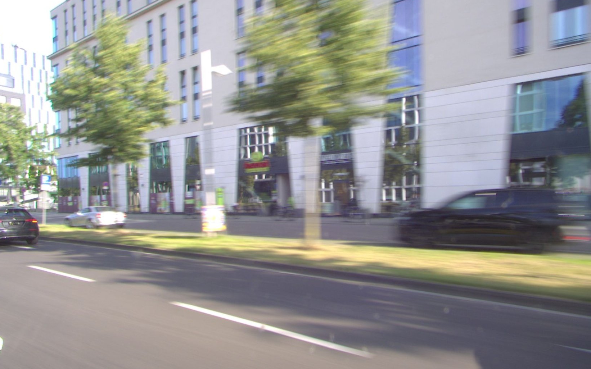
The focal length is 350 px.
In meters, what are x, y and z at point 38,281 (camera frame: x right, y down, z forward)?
(-4.94, 1.81, 7.02)

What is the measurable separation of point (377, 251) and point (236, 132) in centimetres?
2253

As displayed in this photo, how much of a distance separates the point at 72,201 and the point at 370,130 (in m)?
40.8

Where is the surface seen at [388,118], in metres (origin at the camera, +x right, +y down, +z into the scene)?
(2.31, -1.56, 8.68)

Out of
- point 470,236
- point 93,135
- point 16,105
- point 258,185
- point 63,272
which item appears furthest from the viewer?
point 258,185

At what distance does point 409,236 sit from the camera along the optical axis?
32.0 ft

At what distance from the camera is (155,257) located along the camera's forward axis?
33.7 feet

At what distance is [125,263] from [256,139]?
19760mm

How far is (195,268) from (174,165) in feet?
90.2

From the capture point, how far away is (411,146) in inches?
836

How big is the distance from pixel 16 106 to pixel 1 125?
143 cm

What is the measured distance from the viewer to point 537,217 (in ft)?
26.6

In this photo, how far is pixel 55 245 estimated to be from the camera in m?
13.5

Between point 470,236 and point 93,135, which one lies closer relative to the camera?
point 470,236

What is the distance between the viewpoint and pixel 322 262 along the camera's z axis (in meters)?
8.05

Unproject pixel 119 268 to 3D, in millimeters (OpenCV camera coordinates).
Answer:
(-4180, 1920, 8565)

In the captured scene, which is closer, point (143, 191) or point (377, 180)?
point (377, 180)

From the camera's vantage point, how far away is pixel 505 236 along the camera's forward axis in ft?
27.6

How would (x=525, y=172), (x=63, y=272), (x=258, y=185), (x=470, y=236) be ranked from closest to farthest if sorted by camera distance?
(x=63, y=272), (x=470, y=236), (x=525, y=172), (x=258, y=185)

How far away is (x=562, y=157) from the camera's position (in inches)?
670

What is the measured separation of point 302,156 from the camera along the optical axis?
2567 centimetres

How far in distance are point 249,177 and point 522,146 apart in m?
21.7
